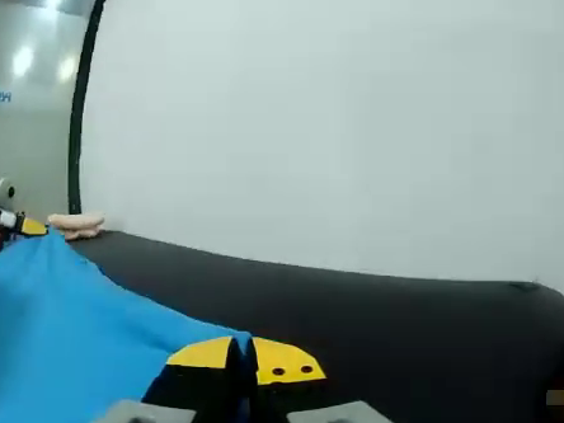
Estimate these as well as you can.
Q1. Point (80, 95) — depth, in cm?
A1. 83.0

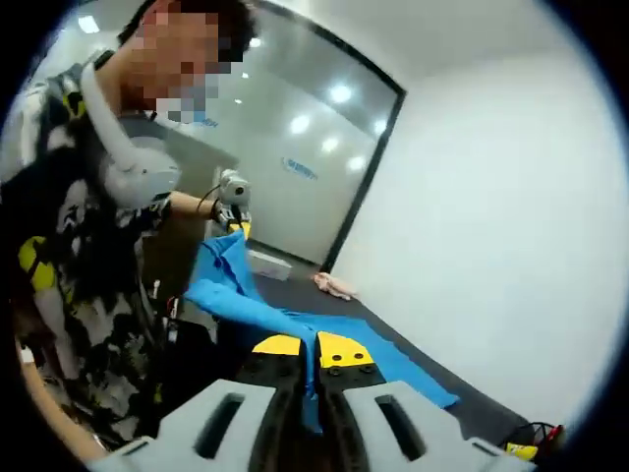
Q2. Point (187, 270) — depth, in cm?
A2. 103.2

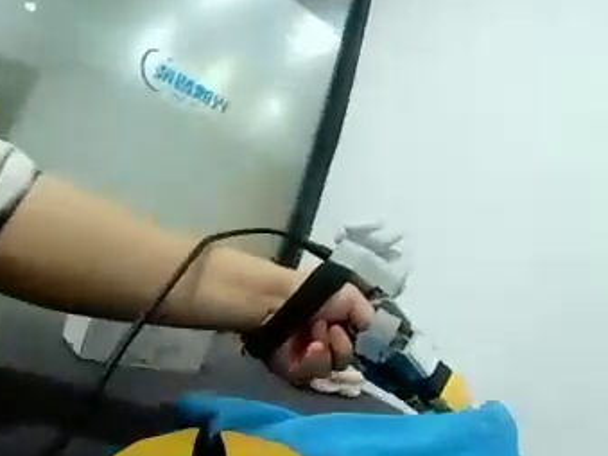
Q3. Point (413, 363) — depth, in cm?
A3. 26.4

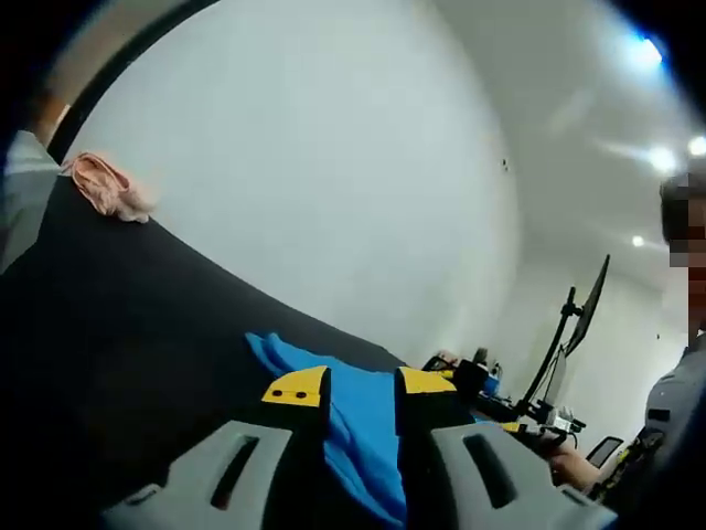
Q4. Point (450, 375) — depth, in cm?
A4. 70.4

